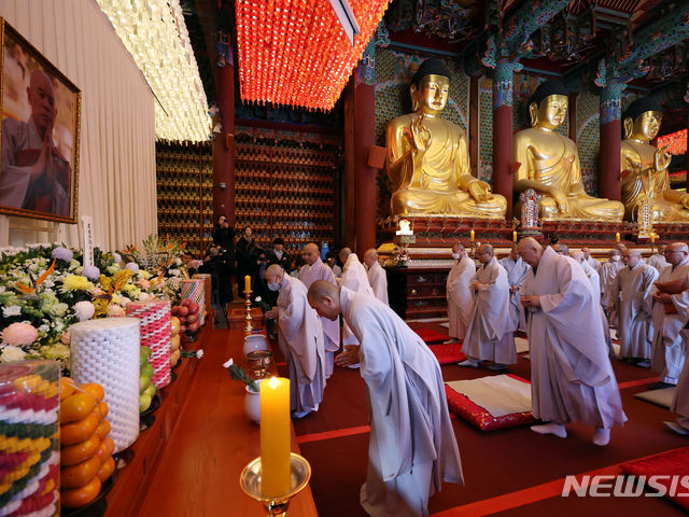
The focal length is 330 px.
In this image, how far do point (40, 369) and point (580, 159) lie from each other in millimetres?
15233

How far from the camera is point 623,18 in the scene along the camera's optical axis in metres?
9.93

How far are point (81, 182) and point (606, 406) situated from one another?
4.39 meters

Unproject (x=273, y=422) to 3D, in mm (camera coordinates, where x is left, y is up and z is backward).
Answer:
(144, -333, -668)

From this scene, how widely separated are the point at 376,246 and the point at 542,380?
608cm

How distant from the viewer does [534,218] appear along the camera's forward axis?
9.17 meters

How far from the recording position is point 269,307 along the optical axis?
5277 millimetres

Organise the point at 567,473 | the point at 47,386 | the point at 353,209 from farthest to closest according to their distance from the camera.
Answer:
the point at 353,209 > the point at 567,473 > the point at 47,386

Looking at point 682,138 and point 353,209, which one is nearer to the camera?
point 353,209

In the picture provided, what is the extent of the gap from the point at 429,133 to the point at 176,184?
6.66 meters

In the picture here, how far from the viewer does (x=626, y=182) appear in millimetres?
11727

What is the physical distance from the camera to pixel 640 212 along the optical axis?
10603mm

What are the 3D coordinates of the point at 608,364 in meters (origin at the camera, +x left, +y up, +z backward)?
(-2.03, -0.82, -2.61)

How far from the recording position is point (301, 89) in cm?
559

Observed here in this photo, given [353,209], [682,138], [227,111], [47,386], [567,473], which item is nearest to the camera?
[47,386]

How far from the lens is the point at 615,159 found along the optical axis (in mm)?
10989

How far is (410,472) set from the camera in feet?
5.60

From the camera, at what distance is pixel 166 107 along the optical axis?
446cm

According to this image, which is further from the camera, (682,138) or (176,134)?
(682,138)

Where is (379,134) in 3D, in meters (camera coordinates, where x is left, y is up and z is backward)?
(-1.03, 3.74, -9.98)

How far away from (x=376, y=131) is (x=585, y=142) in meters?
8.11

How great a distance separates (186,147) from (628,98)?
16103 mm

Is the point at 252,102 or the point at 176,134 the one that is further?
the point at 252,102
